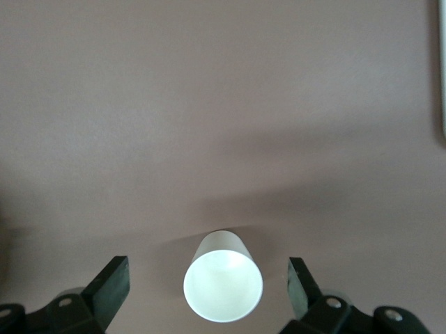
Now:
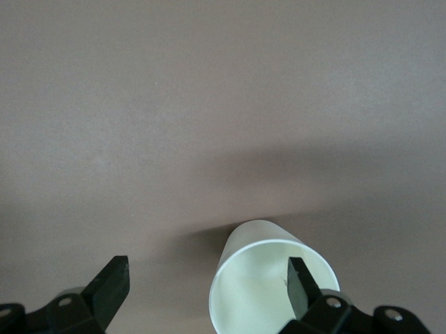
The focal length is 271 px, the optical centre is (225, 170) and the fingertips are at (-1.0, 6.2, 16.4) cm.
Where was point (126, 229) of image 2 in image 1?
[128, 237]
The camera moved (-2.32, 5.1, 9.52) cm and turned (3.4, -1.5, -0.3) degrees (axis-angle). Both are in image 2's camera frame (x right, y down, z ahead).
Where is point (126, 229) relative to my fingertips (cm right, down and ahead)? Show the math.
Match in image 1: (128, 237)
Lens distortion: small
Without the rotation = (128, 237) rotated by (-3.4, 1.5, 0.3) degrees = (134, 253)
Disparity in y = 253 - 229 = 24 px
Pixels from centre = 253 - 170 = 83 px
Depth = (focal length × move down - pixels from centre × move ahead) / disparity = (271 × 5.1 - 83 × 9.52) / 24 = (1382.1 - 790.16) / 24 = 591.94 / 24 = 24.7 cm
Right of the camera = (x - centre x) × depth / focal length = (126 - 225) × 24.7 / 271 = -9.0 cm
Down from the camera = (y - centre y) × depth / focal length = (229 - 170) × 24.7 / 271 = 5.4 cm
Offset = (right, down, depth) - fingertips = (-9.0, 5.4, 24.7) - (-1.0, 6.2, 16.4) = (-8.0, -0.8, 8.3) cm
Would closing now pinch that exact spot? no
